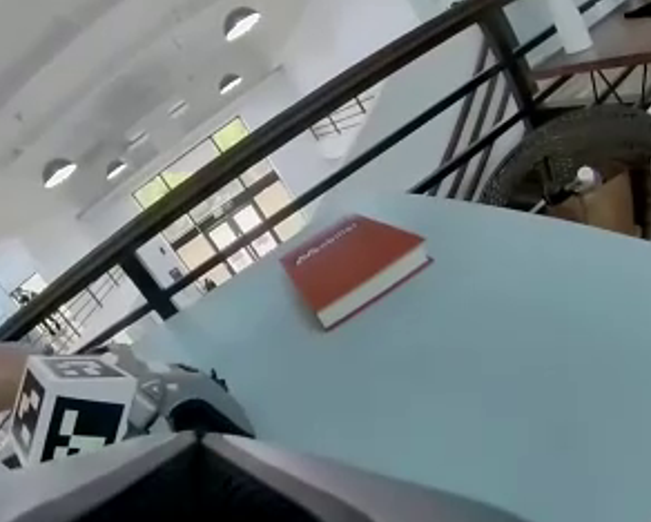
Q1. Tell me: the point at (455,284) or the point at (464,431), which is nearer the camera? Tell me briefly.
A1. Looks like the point at (464,431).

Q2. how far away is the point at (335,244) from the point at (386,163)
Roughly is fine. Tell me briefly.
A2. That's roughly 217 cm.

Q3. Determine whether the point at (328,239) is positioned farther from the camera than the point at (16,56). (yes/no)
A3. no

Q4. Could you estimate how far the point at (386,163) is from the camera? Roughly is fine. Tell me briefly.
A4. 258 cm, roughly.

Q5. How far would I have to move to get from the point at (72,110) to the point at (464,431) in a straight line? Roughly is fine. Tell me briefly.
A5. 613 cm or so.

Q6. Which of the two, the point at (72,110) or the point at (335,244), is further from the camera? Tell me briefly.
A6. the point at (72,110)

